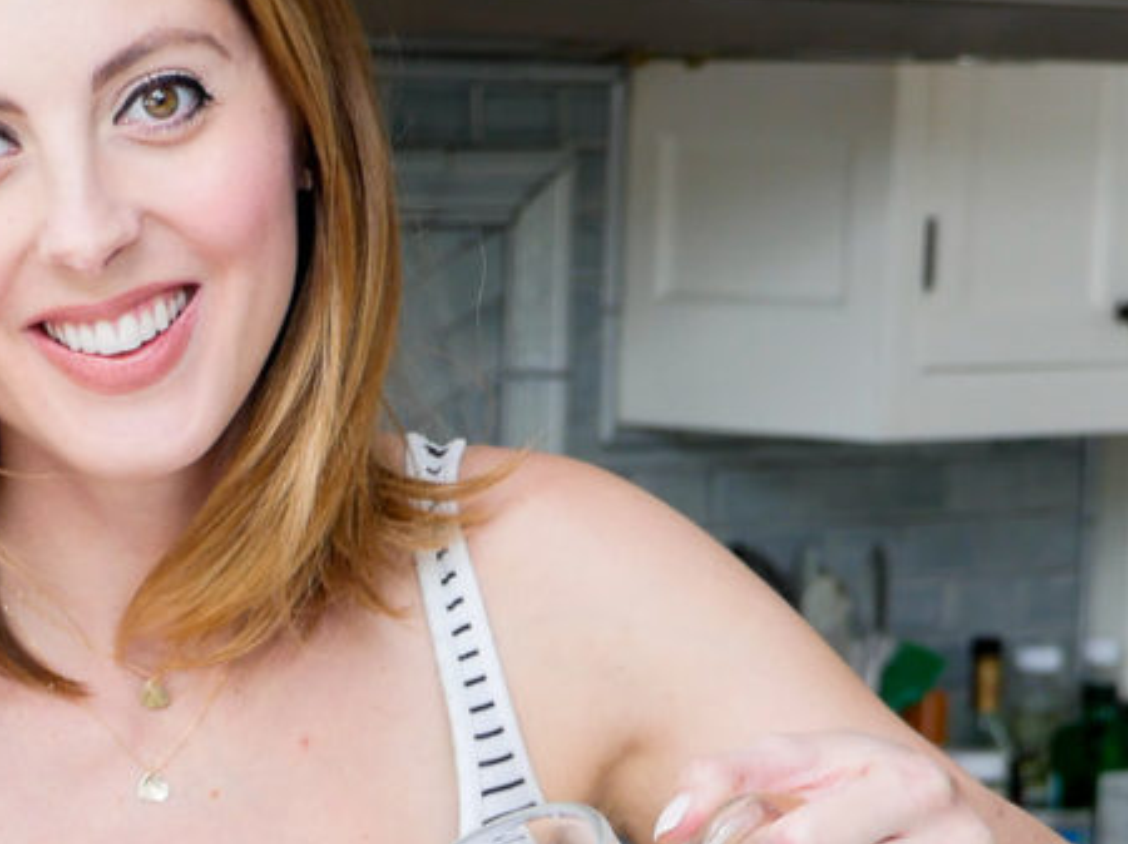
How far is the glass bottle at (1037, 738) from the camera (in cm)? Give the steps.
Endpoints: (1041, 643), (1041, 814)
True size ≈ 17.7 cm
Size in the image = 814 - 643 = 171 px
Focal length ≈ 3540 px
Distance from the camera = focal length * true size / size in the image = 3540 * 17.7 / 171 = 366.4 cm
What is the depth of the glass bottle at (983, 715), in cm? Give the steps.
Endpoints: (983, 635), (983, 783)
True size ≈ 14.9 cm
Size in the image = 783 - 635 = 148 px
Distance from the camera = focal length * true size / size in the image = 3540 * 14.9 / 148 = 356.4 cm
